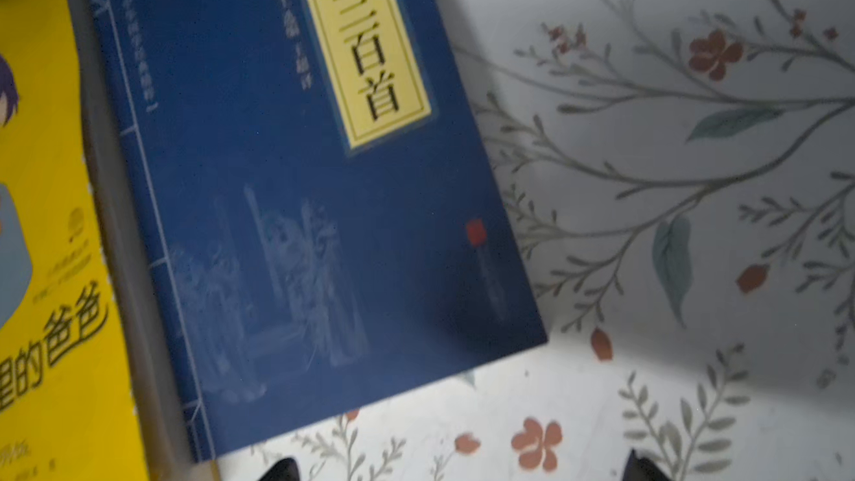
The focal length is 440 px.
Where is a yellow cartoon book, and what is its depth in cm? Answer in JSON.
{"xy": [5, 465], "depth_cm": 15.4}
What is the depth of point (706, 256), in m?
0.140
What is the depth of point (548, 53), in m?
0.153
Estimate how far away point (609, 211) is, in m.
0.146
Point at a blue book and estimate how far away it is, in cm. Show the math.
Position in the image: (338, 275)
Edge pixels: (134, 198), (462, 88)
Size in the image = sqrt((462 - 134)^2 + (198 - 88)^2) = 346 px
Physical size ≈ 12.8 cm
Depth = focal length * physical size / size in the image = 440 * 12.8 / 346 = 16.3 cm
